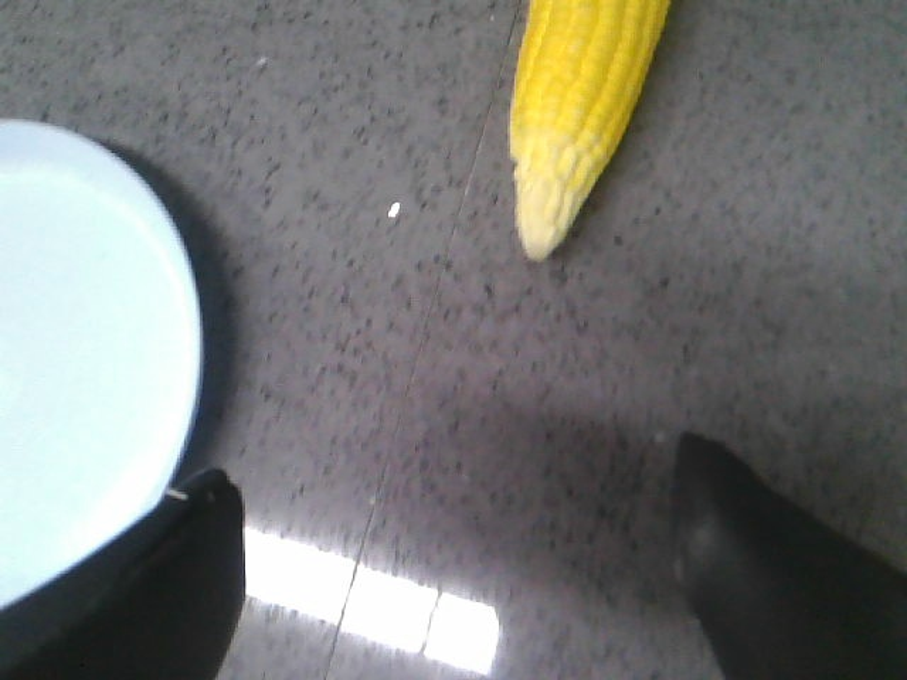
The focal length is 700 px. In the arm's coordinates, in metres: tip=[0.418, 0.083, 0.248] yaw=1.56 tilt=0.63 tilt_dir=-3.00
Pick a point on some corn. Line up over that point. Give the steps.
Corn: pixel (587, 50)
Where the gripper would land: (508, 513)
Offset right in the picture ~ 0.034 m
Offset up in the picture ~ 0.145 m
Picture right, in the arm's axes = (cos(yaw), sin(yaw)) = (cos(1.56), sin(1.56)) = (0.011, 1.000)
Picture up, in the arm's axes = (-sin(yaw), cos(yaw)) = (-1.000, 0.011)
Move = offset right * picture right + offset up * picture up = 0.034 * (0.011, 1.000) + 0.145 * (-1.000, 0.011) = (-0.145, 0.036) m
Goal = tip + move = (0.418, 0.083) + (-0.145, 0.036) = (0.273, 0.119) m
Distance to move = sqrt((-0.145)**2 + 0.036**2) = 0.149 m
Lined up before moving (within 0.02 m)? 0.149 >= 0.02, so no
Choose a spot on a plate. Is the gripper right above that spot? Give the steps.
Plate: pixel (99, 301)
Where the gripper would land: (508, 513)
Offset right in the picture ~ -0.151 m
Offset up in the picture ~ 0.082 m
Picture right, in the arm's axes = (cos(yaw), sin(yaw)) = (cos(1.56), sin(1.56)) = (0.011, 1.000)
Picture up, in the arm's axes = (-sin(yaw), cos(yaw)) = (-1.000, 0.011)
Move = offset right * picture right + offset up * picture up = -0.151 * (0.011, 1.000) + 0.082 * (-1.000, 0.011) = (-0.084, -0.150) m
Goal = tip + move = (0.418, 0.083) + (-0.084, -0.150) = (0.334, -0.067) m
Distance to move = sqrt((-0.084)**2 + (-0.150)**2) = 0.172 m
Lined up (within 0.02 m)? 0.172 >= 0.02, so no
